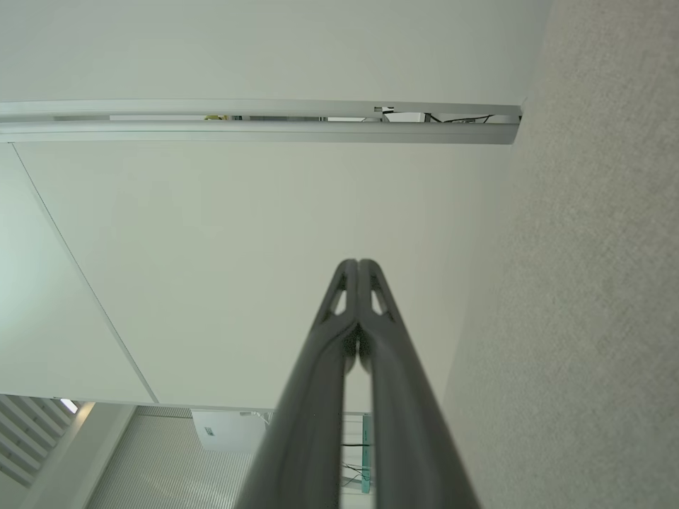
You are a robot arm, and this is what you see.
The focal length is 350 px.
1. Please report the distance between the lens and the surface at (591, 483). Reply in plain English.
Depth: 7.5 in.
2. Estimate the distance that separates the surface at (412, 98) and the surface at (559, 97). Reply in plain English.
Roughly 15.4 in in a straight line.
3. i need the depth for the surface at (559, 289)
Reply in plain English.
Looks like 9.1 in.
